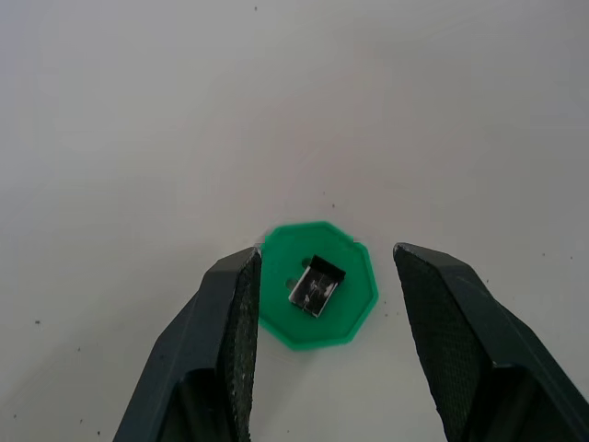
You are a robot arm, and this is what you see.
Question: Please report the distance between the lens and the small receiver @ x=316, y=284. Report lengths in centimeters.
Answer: 12.7

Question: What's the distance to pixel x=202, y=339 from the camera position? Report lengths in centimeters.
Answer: 6.1

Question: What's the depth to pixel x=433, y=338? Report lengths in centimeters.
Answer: 7.6

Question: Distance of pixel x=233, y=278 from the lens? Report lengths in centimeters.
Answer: 7.2

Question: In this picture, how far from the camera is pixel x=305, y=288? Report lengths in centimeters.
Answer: 12.6

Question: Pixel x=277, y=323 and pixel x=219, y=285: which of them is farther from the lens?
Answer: pixel x=277, y=323

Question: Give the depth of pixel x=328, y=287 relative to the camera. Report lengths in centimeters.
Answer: 12.6

